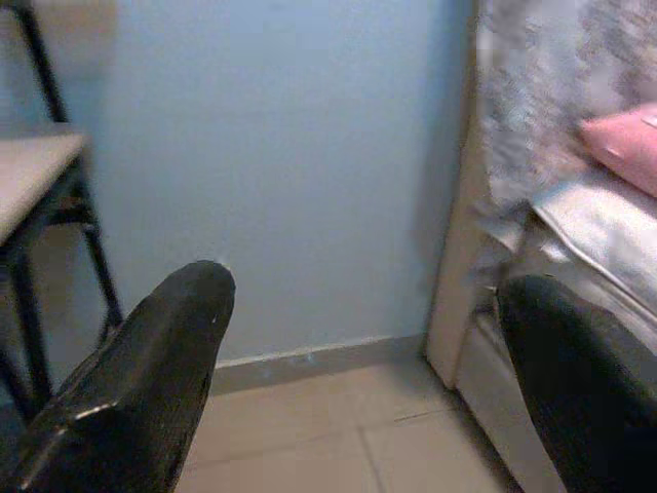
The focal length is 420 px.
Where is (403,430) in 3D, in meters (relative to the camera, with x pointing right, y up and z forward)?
(0.161, -0.417, 0.941)

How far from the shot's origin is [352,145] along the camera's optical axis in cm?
81.6

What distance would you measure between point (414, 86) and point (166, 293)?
797 mm

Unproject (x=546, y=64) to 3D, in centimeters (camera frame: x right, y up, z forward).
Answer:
(33.7, 28.6, 65.5)

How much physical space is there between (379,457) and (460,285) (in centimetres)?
40.7

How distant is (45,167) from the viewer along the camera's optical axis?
47.1 centimetres

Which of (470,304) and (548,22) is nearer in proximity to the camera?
(548,22)

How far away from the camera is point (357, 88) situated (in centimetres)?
76.7

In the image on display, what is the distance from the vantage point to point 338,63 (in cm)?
73.3

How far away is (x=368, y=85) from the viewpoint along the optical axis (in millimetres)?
768

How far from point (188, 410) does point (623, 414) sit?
0.069m

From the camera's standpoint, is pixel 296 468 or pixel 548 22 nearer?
pixel 548 22

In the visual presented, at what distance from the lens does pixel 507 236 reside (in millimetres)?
727

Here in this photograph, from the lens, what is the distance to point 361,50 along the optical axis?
0.733m

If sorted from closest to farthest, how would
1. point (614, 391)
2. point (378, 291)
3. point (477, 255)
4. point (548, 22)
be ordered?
point (614, 391), point (548, 22), point (477, 255), point (378, 291)

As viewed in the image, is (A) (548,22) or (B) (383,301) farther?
(B) (383,301)

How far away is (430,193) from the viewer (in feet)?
2.985

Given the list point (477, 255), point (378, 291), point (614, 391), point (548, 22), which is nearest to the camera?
point (614, 391)

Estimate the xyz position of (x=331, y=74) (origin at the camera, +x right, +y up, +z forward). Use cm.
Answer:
(-0.2, 30.3, 73.9)

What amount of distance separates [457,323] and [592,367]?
91.4 cm

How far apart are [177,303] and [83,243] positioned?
0.786 metres

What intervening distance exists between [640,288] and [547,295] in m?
0.598

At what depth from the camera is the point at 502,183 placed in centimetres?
67.4
